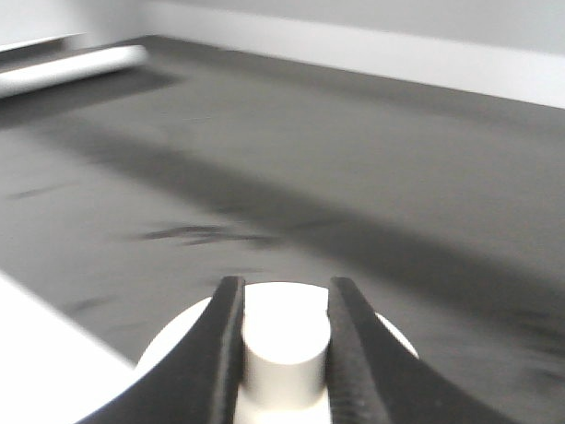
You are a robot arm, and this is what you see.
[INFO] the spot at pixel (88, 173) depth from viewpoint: 508 mm.
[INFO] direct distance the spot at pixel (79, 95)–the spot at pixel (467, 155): 593 mm.
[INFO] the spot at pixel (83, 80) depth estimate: 795 mm.
